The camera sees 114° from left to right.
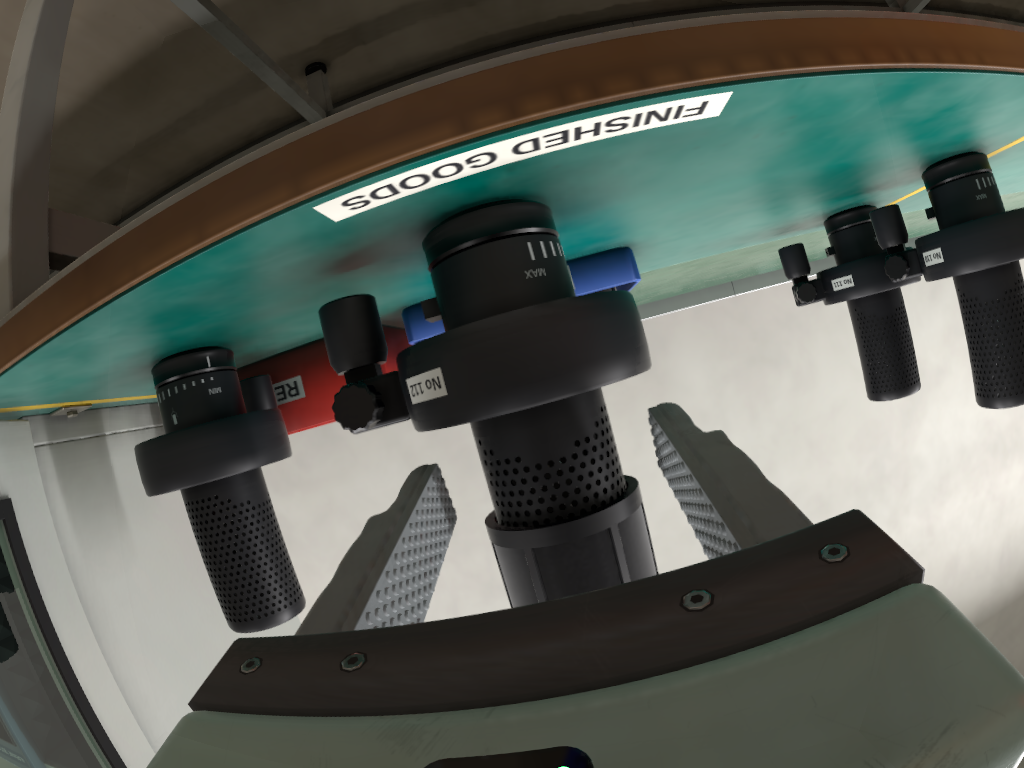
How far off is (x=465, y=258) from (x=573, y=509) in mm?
97

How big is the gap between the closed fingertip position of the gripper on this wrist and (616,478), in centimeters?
2.7

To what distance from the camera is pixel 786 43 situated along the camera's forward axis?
0.12 metres

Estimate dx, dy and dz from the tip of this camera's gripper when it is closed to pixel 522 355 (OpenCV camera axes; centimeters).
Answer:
(-1.0, -3.8, -2.8)

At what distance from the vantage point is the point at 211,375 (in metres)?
0.26

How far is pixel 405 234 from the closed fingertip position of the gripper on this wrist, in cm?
10.4

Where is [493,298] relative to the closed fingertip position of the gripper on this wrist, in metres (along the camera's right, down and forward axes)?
(-0.020, -0.059, -0.006)

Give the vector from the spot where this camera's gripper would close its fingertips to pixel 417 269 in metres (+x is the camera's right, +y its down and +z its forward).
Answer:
(-0.061, -0.087, 0.066)

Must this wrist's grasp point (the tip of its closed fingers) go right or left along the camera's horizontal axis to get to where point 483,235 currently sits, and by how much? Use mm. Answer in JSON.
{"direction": "left", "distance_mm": 24}

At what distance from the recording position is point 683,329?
1.09 meters

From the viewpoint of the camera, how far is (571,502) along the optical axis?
0.18 meters

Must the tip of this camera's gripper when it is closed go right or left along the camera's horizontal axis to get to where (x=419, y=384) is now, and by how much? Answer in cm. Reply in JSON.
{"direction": "left", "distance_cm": 4.5}

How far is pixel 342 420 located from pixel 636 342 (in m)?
0.11

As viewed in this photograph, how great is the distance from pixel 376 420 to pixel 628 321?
0.10 m

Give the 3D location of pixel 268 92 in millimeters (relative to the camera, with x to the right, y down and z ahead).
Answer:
(-582, -697, 996)

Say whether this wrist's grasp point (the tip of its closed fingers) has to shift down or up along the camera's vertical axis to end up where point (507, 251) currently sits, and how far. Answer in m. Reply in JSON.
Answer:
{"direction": "up", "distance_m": 0.076}

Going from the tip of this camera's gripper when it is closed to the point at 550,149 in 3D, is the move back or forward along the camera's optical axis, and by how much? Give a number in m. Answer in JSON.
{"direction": "back", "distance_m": 0.037}

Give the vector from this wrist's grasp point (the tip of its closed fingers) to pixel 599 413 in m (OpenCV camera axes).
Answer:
(0.019, -0.019, 0.005)

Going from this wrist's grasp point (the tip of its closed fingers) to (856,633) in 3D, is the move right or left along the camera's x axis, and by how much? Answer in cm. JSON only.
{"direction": "right", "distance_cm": 2.5}

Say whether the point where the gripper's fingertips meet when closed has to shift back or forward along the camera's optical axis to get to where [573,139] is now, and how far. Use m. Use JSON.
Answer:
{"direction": "back", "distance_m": 0.041}
